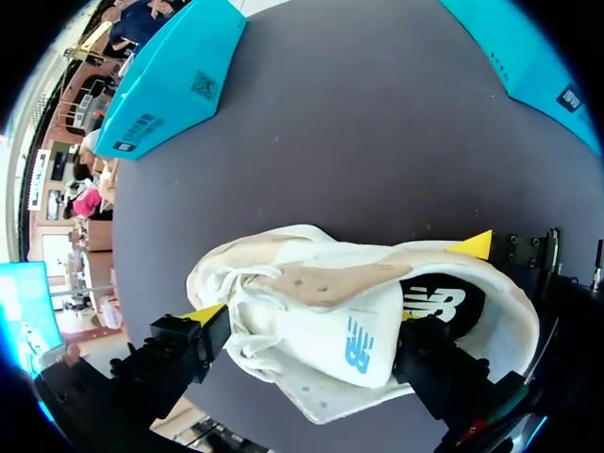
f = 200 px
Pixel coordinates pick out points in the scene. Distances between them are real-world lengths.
The estimated distance from the spot at pixel [369, 236] to the spot at pixel [184, 177] is 11.0 inches.
The estimated distance from the spot at pixel [142, 265] to the spot at pixel [293, 227] is 15.5 inches.
The estimated distance from the spot at pixel [423, 164] to the spot at pixel [399, 201] is 1.7 inches.
Relative to the camera, the spot at pixel [293, 227] sits at a depth of 7.2 inches.
The distance from the camera to the spot at pixel [423, 164] is 5.8 inches.
Relative to the camera, the spot at pixel [351, 119] sits at a depth of 6.8 inches.
